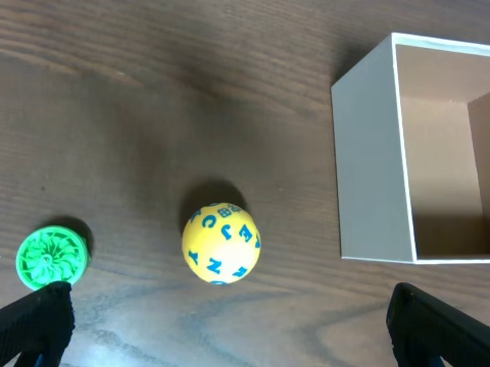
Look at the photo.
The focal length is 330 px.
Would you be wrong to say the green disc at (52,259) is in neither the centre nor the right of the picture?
no
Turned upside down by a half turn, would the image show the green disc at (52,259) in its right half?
yes
